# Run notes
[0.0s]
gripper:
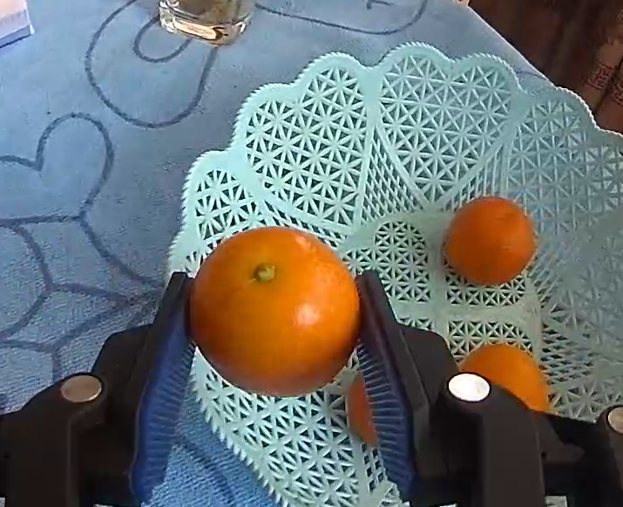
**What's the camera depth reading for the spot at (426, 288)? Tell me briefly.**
Roughly 9.2 in from the viewpoint.

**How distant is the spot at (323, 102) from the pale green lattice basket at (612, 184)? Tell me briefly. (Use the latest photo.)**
~5.6 in

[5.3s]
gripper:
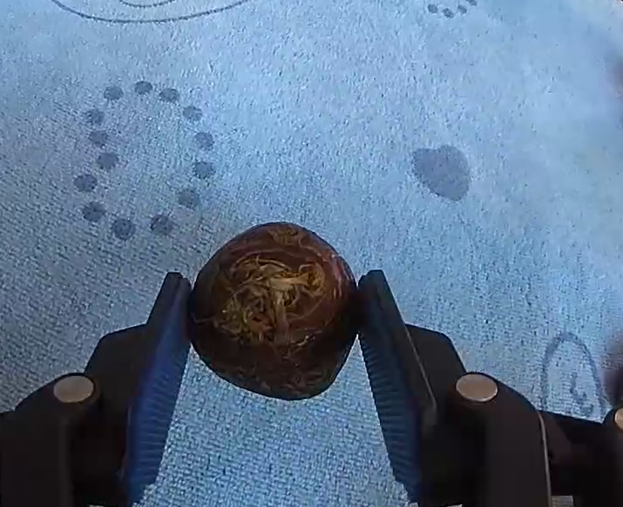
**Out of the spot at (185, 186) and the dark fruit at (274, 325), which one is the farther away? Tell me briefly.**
Farther: the spot at (185, 186)

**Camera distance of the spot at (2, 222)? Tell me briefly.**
Looks like 5.6 in.

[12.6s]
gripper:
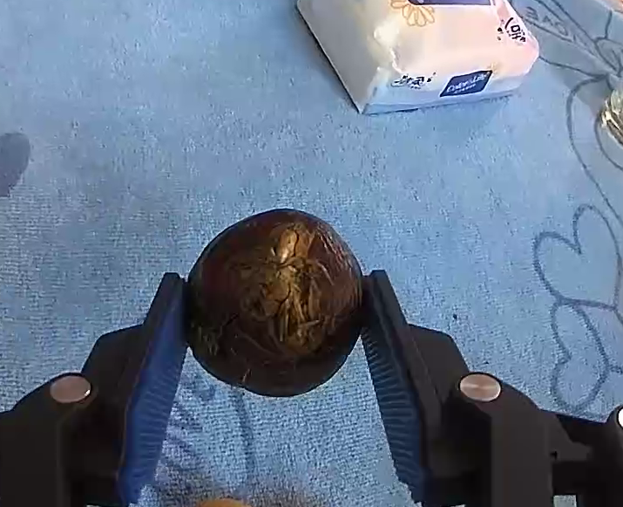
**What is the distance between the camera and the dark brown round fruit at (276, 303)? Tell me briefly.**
About 4.4 in.

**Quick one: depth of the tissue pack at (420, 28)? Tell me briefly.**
About 9.8 in.

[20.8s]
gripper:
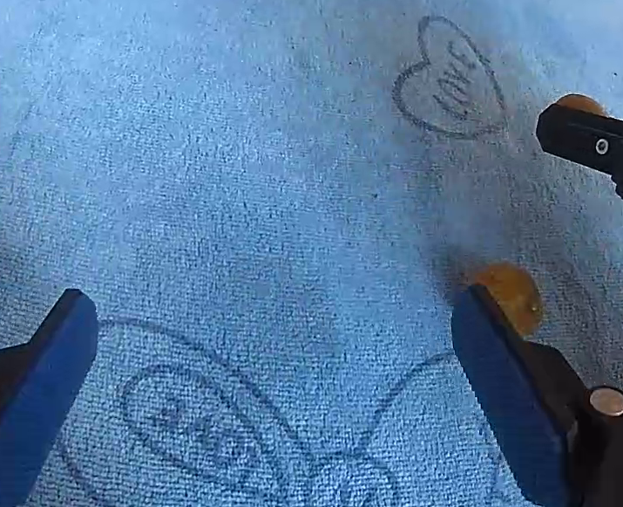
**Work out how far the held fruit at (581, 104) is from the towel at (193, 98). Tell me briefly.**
Approximately 6.0 in.

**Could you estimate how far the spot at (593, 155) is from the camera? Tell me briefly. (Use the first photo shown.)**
Estimated at 9.0 in.

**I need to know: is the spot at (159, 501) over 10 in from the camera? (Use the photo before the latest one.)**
No

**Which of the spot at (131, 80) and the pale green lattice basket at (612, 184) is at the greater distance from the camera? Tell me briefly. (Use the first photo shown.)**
My answer is the spot at (131, 80).

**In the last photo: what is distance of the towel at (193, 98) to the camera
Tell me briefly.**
I'd say 7.6 in.

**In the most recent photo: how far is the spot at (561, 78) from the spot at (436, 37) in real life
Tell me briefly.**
Just about 3.0 in.

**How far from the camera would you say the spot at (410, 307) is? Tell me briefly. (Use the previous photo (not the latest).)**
About 8.7 in.

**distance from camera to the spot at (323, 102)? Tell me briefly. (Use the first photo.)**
About 9.0 in.

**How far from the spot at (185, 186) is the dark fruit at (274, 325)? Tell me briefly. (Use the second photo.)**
3.1 in or so.

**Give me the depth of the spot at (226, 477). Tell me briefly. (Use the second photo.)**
I'd estimate 5.6 in.

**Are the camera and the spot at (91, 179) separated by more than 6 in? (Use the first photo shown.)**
Yes

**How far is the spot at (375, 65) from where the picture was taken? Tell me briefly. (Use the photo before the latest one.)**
The depth is 9.7 in.

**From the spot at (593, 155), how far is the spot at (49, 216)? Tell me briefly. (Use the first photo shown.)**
Best guess: 10.0 in.

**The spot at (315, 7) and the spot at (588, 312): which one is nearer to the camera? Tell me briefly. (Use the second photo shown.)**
The spot at (588, 312) is closer.

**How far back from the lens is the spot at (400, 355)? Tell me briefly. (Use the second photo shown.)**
It's 3.6 in away.

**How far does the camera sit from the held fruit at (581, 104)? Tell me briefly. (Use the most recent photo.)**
Somewhere near 7.3 in.

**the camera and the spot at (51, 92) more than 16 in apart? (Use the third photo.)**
No

